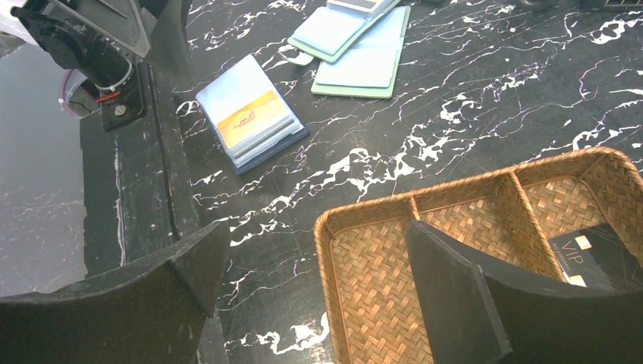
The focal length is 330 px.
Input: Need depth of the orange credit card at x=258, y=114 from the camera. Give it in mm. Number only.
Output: 414
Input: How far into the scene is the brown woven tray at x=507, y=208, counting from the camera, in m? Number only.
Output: 0.289
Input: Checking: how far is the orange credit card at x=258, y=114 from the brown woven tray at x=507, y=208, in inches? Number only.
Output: 11.6
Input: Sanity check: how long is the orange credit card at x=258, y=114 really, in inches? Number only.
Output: 3.4
